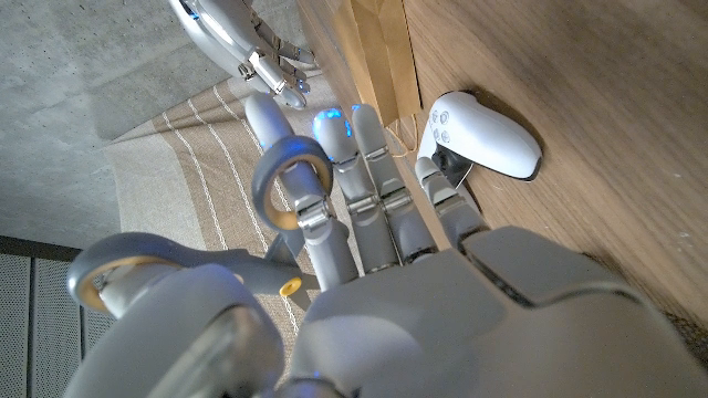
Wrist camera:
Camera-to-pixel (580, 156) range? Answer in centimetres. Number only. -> 17.3
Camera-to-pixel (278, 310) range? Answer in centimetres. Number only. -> 66.3
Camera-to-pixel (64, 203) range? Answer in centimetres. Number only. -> 108.7
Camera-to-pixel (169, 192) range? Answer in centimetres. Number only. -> 83.2
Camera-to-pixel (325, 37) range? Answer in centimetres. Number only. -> 68.0
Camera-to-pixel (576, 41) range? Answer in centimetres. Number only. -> 14.8
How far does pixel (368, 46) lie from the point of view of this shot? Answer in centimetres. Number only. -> 30.1
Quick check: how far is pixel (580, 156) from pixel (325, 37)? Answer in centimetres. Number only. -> 68.1
